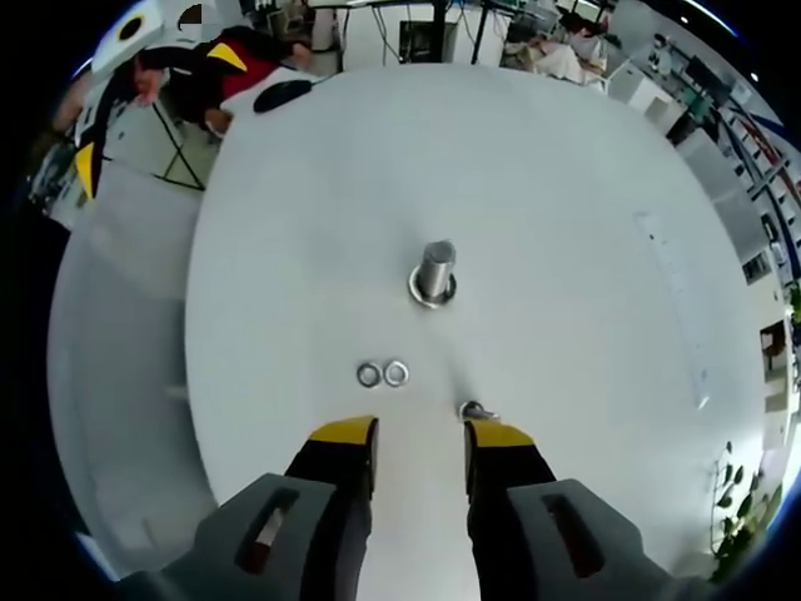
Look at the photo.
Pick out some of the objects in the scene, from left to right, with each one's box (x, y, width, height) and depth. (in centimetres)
silver metal nut: [357, 362, 25, 26], 19.1 cm
silver metal nut: [383, 359, 26, 28], 19.2 cm
metal bolt: [409, 240, 47, 68], 17.5 cm
metal bolt: [457, 401, 42, 20], 18.0 cm

